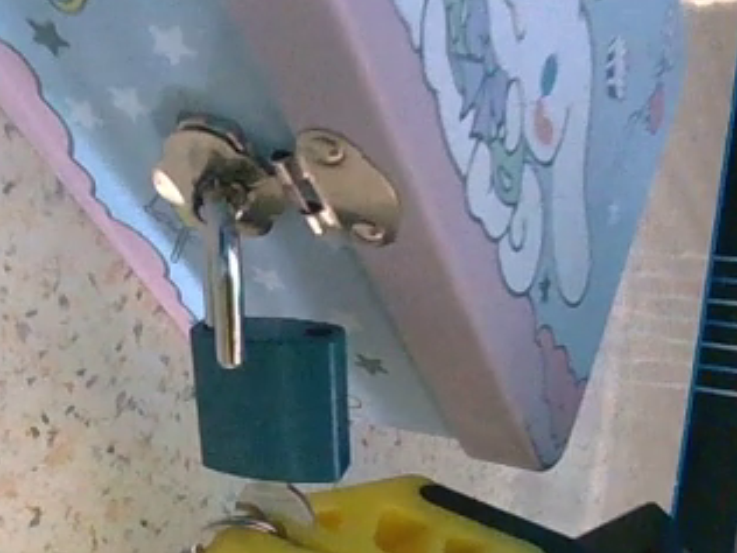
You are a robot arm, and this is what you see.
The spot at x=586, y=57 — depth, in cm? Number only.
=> 17.0
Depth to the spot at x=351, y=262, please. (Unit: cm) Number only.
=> 13.8
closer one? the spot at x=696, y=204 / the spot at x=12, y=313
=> spot at x=12, y=313
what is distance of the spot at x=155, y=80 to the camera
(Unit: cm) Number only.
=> 12.6
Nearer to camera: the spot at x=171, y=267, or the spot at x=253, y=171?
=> spot at x=253, y=171
